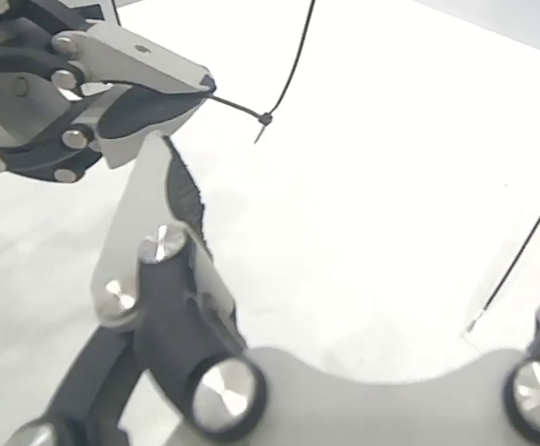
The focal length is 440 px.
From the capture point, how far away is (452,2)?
1.628 meters

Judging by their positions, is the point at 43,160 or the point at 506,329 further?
the point at 506,329

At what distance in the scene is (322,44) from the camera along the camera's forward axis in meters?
0.481

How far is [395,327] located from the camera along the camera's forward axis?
0.909ft

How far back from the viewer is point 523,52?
40.7 centimetres

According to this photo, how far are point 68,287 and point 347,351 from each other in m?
0.196

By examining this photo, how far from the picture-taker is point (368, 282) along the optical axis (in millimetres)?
299

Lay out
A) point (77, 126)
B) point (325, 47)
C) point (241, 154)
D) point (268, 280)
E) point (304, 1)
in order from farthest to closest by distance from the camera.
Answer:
point (304, 1) → point (325, 47) → point (241, 154) → point (268, 280) → point (77, 126)

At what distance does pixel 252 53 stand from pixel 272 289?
0.991 ft

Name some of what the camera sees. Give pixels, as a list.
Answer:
- tie [307, 24]

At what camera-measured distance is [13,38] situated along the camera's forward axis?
18.5 cm

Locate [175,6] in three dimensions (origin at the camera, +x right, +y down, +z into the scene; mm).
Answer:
(-132, -303, 586)

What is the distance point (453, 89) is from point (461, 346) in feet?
0.858

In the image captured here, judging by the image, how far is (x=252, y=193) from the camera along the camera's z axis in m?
0.367

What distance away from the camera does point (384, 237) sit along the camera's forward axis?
31.5 cm

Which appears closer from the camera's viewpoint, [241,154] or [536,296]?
[536,296]

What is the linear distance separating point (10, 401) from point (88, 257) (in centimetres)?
8.8

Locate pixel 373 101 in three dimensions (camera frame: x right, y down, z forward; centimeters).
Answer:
(10.5, -12.2, 40.4)
